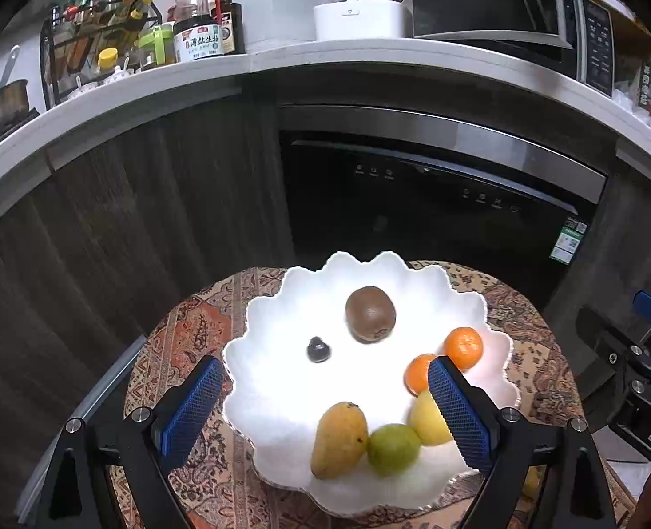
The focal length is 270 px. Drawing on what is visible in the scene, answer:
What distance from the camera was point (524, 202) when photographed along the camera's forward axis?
33.8cm

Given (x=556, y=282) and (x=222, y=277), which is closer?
(x=556, y=282)

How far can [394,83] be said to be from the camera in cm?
34.0

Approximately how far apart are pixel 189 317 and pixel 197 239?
0.165 m

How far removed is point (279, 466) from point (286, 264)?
0.581 meters

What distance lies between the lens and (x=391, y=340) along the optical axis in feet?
1.017

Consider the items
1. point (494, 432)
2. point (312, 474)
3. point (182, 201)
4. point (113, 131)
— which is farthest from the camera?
point (182, 201)

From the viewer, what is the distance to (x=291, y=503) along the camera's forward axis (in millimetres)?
178

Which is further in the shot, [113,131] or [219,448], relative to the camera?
[113,131]

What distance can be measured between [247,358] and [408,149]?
38.4 centimetres

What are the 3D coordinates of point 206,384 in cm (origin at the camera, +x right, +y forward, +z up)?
(-4.6, 9.0, -4.5)

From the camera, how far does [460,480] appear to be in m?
0.180

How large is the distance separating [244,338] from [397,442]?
17.7 cm

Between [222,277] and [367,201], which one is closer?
[367,201]

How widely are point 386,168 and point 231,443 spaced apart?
455 millimetres

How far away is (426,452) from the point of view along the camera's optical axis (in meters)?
0.200

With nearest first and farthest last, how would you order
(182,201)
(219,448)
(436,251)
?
(219,448), (182,201), (436,251)

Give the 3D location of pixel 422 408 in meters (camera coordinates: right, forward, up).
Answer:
(0.082, 0.197, -0.120)

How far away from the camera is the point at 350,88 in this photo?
0.379 metres

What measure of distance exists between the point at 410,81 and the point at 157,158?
396 millimetres

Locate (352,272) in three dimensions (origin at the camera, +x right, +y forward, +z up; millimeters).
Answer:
(34, 338, -9)

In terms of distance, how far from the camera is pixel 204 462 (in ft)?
0.668

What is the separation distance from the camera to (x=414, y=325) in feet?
1.038
